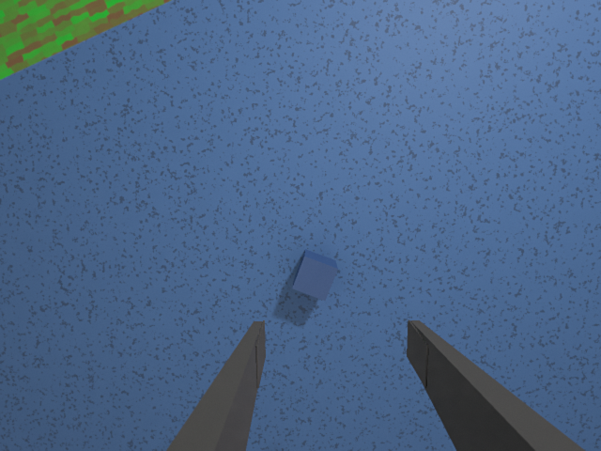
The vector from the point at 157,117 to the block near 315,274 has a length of 162 millimetres.
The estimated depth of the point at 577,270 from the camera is 243 millimetres.
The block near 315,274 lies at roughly 226 millimetres from the camera.
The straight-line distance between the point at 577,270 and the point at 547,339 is 57 millimetres.
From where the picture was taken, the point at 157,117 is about 240 millimetres away.
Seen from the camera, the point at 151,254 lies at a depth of 254 millimetres.
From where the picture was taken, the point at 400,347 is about 256 millimetres away.
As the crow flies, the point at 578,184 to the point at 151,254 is 321 millimetres.
